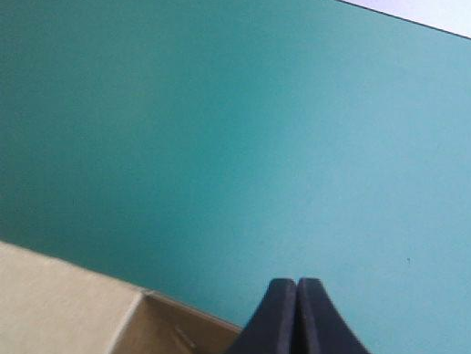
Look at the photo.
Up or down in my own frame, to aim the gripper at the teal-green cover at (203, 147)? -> down
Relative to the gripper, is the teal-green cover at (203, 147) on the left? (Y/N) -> Y
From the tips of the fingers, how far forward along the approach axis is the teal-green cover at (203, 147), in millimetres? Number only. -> 276
